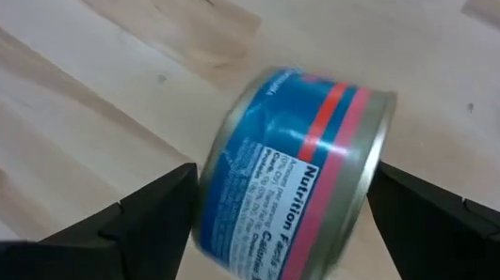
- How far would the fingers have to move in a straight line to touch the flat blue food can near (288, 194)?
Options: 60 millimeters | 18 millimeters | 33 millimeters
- 33 millimeters
